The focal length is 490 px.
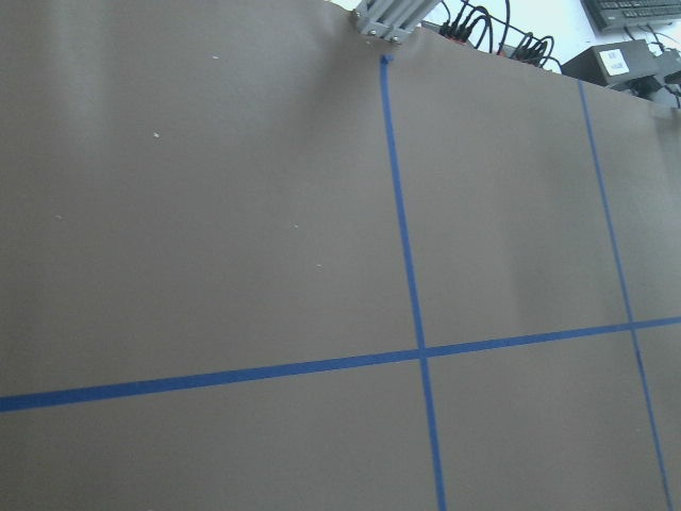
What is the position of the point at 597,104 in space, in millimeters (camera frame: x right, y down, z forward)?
(415, -247, 796)

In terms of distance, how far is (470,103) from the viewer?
649 mm

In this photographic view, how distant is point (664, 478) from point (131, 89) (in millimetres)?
785

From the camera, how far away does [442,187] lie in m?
0.578

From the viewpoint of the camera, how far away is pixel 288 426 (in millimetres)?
424

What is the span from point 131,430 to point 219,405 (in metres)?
0.068

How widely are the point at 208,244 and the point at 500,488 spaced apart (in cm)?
38.6

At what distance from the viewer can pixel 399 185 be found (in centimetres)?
54.4

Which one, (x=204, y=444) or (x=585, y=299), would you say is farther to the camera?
(x=585, y=299)

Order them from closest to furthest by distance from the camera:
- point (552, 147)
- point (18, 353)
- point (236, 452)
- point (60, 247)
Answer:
point (18, 353) → point (60, 247) → point (236, 452) → point (552, 147)

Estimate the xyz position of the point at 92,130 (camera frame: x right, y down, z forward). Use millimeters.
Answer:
(-203, -104, 403)

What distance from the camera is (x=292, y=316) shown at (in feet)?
1.475

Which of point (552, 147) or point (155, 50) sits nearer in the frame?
point (155, 50)

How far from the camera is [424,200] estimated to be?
55.7cm

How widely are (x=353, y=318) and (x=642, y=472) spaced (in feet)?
1.610

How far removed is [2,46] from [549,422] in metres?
0.650

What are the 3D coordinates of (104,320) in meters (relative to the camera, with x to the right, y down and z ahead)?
(-0.179, 0.048, 0.376)

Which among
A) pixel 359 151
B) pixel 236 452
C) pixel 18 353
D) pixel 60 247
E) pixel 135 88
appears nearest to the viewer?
pixel 18 353

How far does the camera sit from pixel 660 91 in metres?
0.880

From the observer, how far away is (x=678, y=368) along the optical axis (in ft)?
2.483

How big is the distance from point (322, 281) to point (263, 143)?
146 mm

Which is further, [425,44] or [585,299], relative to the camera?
[585,299]

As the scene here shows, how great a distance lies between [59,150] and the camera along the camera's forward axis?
0.387 metres
